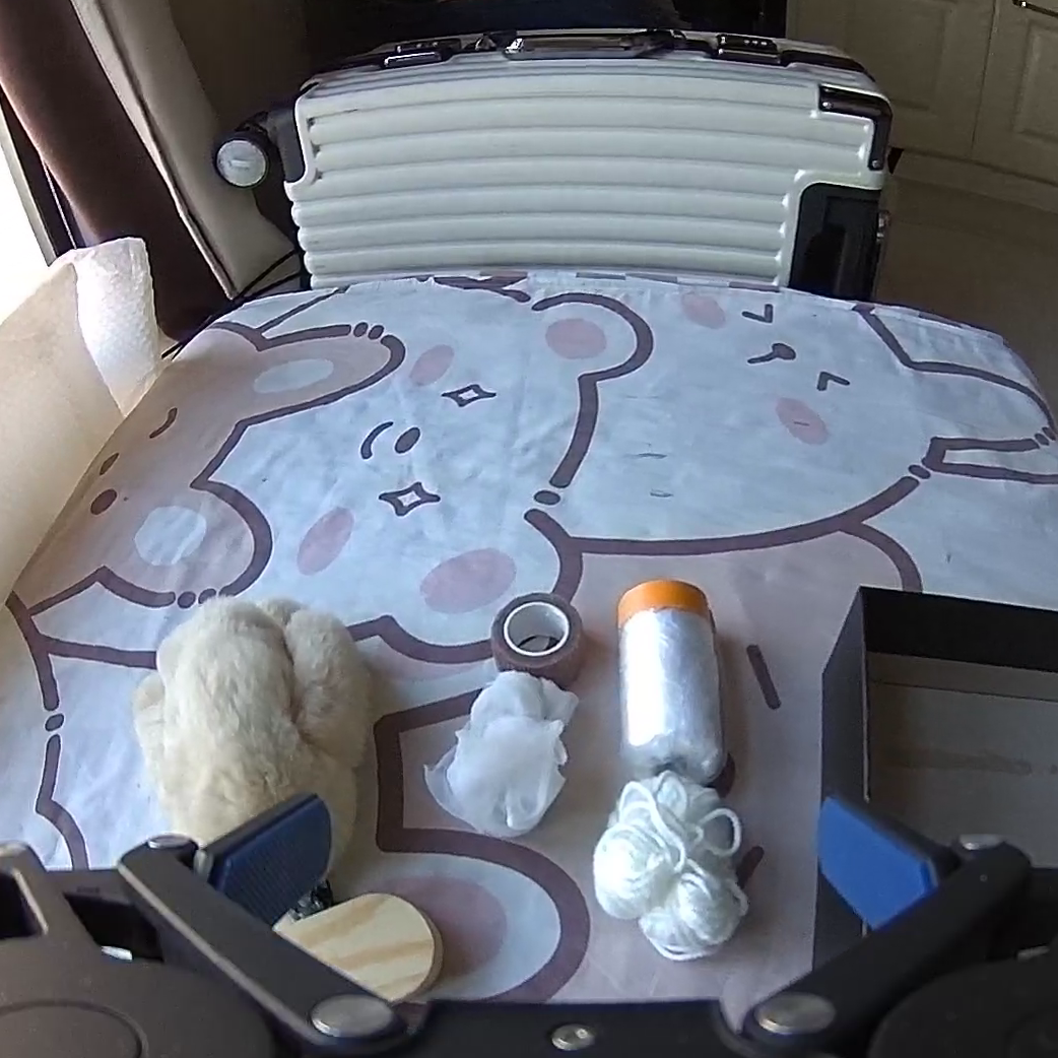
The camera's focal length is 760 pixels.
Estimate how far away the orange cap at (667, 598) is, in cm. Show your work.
Physical span: about 4.0 cm
Edges: (618, 604), (705, 595)
Span in pixels = sqrt((705 - 618)^2 + (604 - 595)^2) = 87 px
Depth = focal length * physical span / span in pixels = 760 * 4.0 / 87 = 34.9 cm
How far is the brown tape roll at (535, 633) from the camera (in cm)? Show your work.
Physical span: about 4.3 cm
Edges: (493, 623), (582, 645)
Span in pixels = sqrt((582 - 493)^2 + (645 - 623)^2) = 92 px
Depth = focal length * physical span / span in pixels = 760 * 4.3 / 92 = 35.5 cm
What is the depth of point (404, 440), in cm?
47.4
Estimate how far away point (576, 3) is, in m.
0.556
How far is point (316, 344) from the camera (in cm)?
55.7
